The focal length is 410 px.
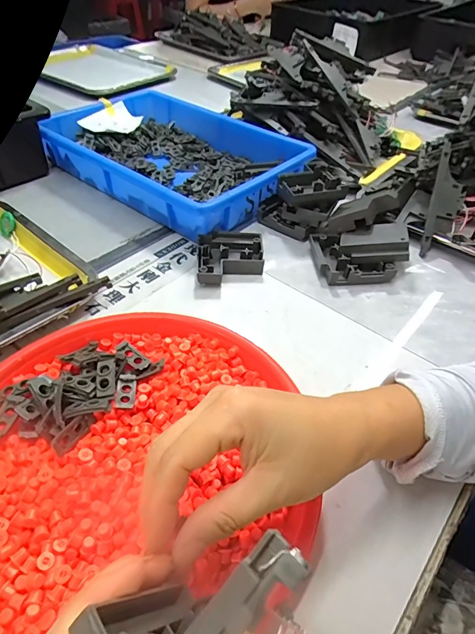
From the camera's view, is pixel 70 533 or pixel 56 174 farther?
pixel 56 174

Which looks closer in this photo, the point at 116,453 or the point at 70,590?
the point at 70,590

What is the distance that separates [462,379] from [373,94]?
1155 mm

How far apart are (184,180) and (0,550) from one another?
504mm

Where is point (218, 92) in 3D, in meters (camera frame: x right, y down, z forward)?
(-0.044, -0.520, 0.942)

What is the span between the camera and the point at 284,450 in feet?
0.608

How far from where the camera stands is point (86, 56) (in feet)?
3.585

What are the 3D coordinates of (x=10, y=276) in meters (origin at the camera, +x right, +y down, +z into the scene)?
(-0.243, -0.044, 0.434)

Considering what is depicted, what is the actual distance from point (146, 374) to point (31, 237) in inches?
10.42

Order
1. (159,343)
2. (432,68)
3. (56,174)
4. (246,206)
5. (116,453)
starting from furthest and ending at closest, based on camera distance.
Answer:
1. (432,68)
2. (56,174)
3. (246,206)
4. (159,343)
5. (116,453)

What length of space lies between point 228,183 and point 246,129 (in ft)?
0.374

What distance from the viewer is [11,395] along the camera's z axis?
0.297 meters

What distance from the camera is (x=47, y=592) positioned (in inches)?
8.60

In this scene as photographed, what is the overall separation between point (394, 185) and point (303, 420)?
44.7 cm

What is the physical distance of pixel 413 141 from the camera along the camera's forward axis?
2.459 feet

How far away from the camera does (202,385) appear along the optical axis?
31.9cm

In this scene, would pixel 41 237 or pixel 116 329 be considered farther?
pixel 41 237

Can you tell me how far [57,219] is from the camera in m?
0.536

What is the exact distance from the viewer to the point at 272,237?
52.7cm

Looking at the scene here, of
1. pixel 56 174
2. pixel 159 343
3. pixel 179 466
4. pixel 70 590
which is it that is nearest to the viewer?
pixel 179 466

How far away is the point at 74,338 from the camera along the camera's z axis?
0.348 m

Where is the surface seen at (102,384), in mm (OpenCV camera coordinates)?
(-101, 50, 304)

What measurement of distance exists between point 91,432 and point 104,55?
1.130 meters
